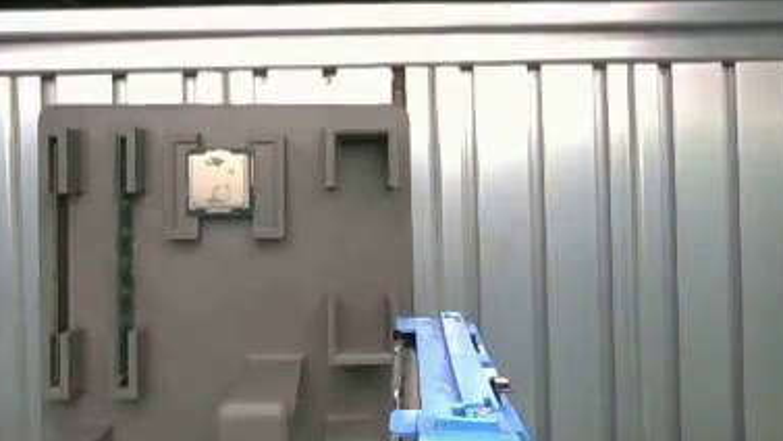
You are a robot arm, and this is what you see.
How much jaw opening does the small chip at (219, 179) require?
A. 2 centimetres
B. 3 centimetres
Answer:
B
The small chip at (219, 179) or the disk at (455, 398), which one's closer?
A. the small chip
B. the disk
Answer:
B
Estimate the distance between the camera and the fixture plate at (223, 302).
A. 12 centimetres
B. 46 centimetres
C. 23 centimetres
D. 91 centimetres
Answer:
B
